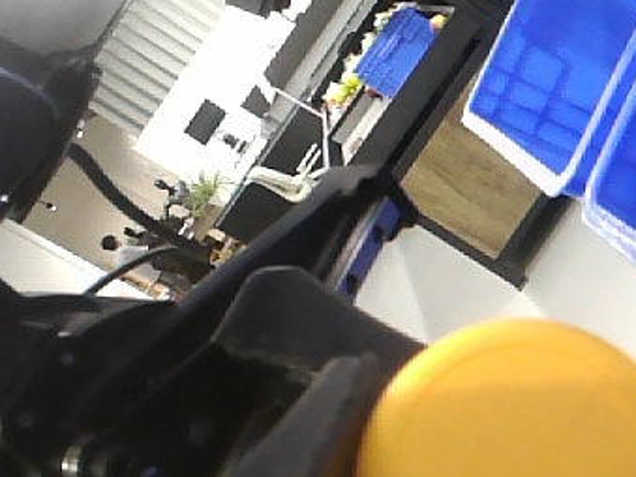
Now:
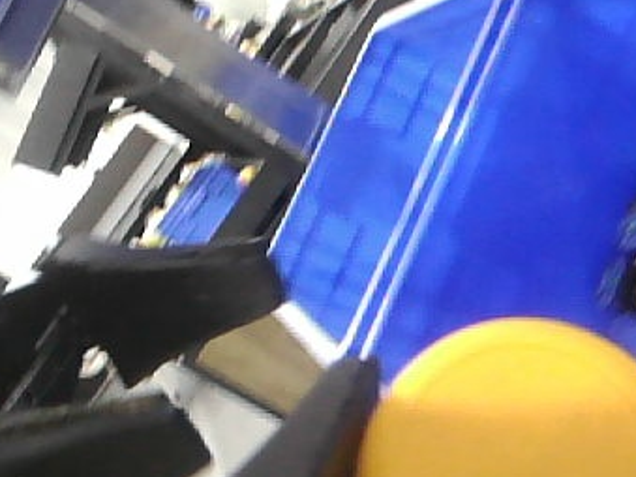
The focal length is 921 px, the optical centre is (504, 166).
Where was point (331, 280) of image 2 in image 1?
[537, 117]
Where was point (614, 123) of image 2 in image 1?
out of view
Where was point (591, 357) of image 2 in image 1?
moved
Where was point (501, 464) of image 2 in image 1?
moved
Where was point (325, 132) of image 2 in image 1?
out of view
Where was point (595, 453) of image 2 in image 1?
moved
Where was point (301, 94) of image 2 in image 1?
out of view
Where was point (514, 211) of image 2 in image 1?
out of view
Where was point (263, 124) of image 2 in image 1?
out of view
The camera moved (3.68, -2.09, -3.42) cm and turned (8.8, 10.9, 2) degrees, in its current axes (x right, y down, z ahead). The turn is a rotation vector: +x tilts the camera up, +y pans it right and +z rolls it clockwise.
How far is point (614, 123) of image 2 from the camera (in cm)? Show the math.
In image 1: out of view, so can't triangulate
Depth ≈ 64.6 cm
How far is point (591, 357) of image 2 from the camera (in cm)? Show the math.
In image 1: it moved, so can't triangulate
Depth ≈ 10.9 cm
